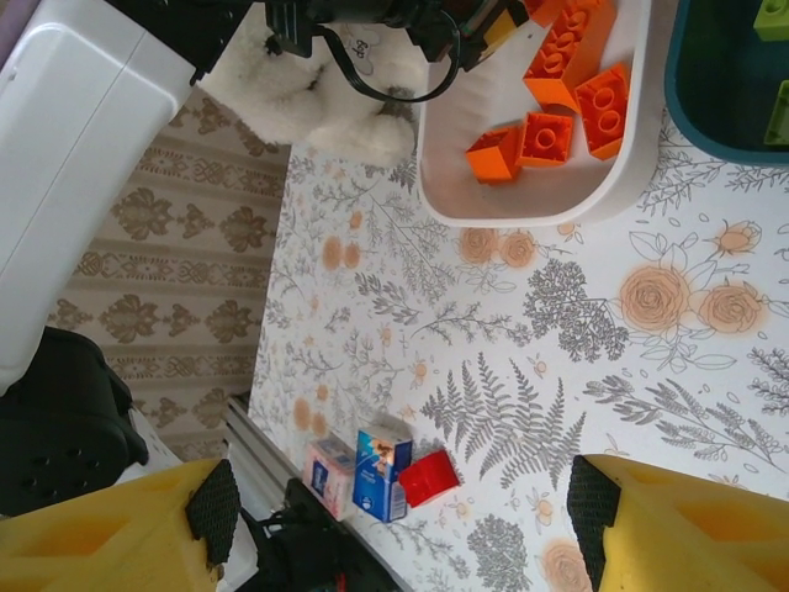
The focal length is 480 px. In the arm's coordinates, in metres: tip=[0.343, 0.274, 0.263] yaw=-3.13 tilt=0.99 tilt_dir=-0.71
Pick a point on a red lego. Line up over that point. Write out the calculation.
Red lego: pixel (428, 477)
Going straight down, the gripper lands at: (749, 402)
Gap right in the image ≈ -0.231 m
Gap up in the image ≈ -0.069 m
Image right, in the arm's axes = (cos(yaw), sin(yaw)) = (cos(-3.13), sin(-3.13)) = (-1.000, -0.012)
Image up, in the arm's axes = (-sin(yaw), cos(yaw)) = (0.012, -1.000)
Move = gap right × image right + gap up × image up = -0.231 × (-1.000, -0.012) + (-0.069) × (0.012, -1.000) = (0.230, 0.072) m
New position = tip + move = (0.343, 0.274) + (0.230, 0.072) = (0.573, 0.346) m
Length of the move = √(0.230² + 0.072²) = 0.241 m
Lined up before moving (within 0.02 m)? 0.241 ≥ 0.02, so no
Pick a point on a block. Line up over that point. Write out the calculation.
Block: pixel (565, 62)
Going straight down, the gripper lands at: (749, 402)
Gap right in the image ≈ -0.068 m
Gap up in the image ≈ 0.218 m
Image right, in the arm's axes = (cos(yaw), sin(yaw)) = (cos(-3.13), sin(-3.13)) = (-1.000, -0.012)
Image up, in the arm's axes = (-sin(yaw), cos(yaw)) = (0.012, -1.000)
Move = gap right × image right + gap up × image up = -0.068 × (-1.000, -0.012) + 0.218 × (0.012, -1.000) = (0.071, -0.217) m
New position = tip + move = (0.343, 0.274) + (0.071, -0.217) = (0.414, 0.057) m
Length of the move = √(0.071² + (-0.217)²) = 0.228 m
Lined up before moving (within 0.02 m)? 0.228 ≥ 0.02, so no
